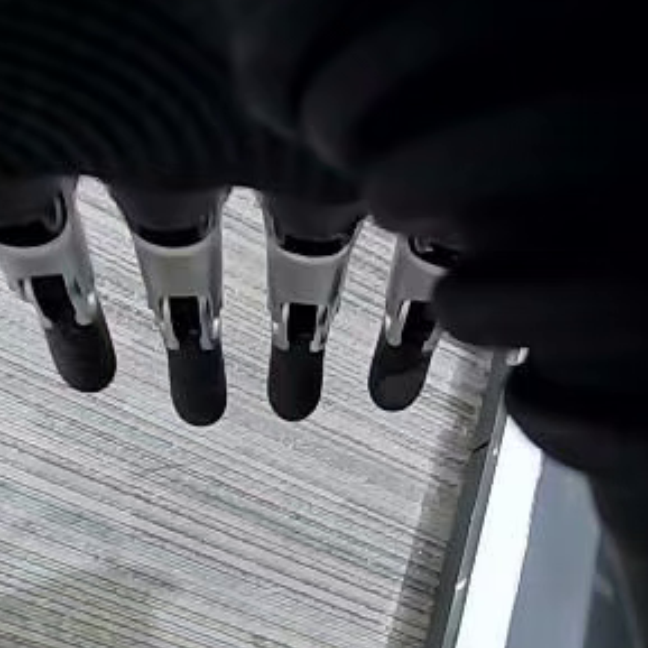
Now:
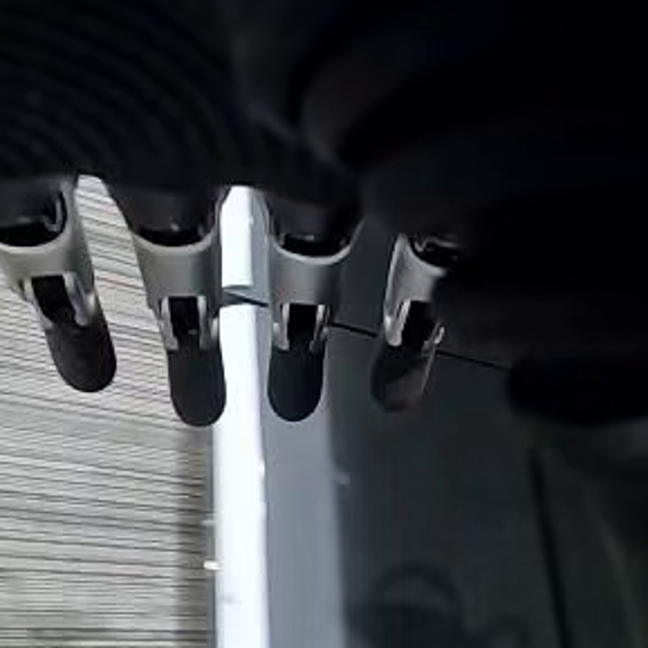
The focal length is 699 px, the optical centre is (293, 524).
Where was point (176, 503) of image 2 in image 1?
[409, 555]
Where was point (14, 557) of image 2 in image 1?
[258, 564]
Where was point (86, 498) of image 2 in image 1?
[333, 529]
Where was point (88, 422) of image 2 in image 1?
[352, 457]
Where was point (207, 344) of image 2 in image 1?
on the gripper
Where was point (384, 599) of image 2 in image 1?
out of view
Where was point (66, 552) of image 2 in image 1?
[302, 574]
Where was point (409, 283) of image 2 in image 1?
on the gripper
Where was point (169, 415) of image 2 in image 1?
[426, 470]
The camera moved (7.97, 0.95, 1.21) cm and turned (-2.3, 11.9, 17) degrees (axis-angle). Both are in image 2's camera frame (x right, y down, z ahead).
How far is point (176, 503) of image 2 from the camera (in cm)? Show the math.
Same point in image 1: (409, 555)
Lens distortion: small
Corrected for the turn = (409, 555) rotated by (2.3, -11.9, -17) degrees = (265, 513)
Parallax in x = 265 − 176 = 89 px
Pixels from centre = 265 − 293 = -28 px
Depth = (focal length × move right − pixels from centre × move ahead) ÷ parallax = (699 × 7.97 − (-28) × 1.21) ÷ 89 = (5571.03 − (-33.88)) ÷ 89 = 5604.91 ÷ 89 = 63.0 cm
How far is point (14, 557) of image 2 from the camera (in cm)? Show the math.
Same point in image 1: (258, 564)
Lens distortion: small
Corrected for the turn = (258, 564) rotated by (2.3, -11.9, -17) degrees = (121, 568)
Parallax in x = 121 − 14 = 107 px
Pixels from centre = 121 − 293 = -172 px
Depth = (focal length × move right − pixels from centre × move ahead) ÷ parallax = (699 × 7.97 − (-172) × 1.21) ÷ 107 = (5571.03 − (-208.12)) ÷ 107 = 5779.15 ÷ 107 = 54.0 cm
